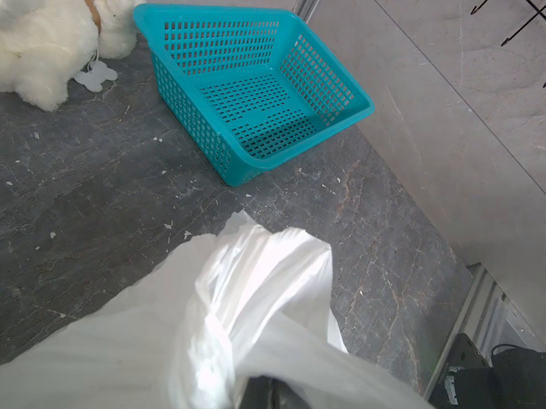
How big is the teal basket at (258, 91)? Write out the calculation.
True size ≈ 26.2 cm
Edges: (198, 6), (305, 150)
Apparent size = √((305 - 198)² + (150 - 6)²) = 179 px
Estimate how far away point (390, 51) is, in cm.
62.9
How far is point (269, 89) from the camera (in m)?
0.565
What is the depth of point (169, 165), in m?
0.376
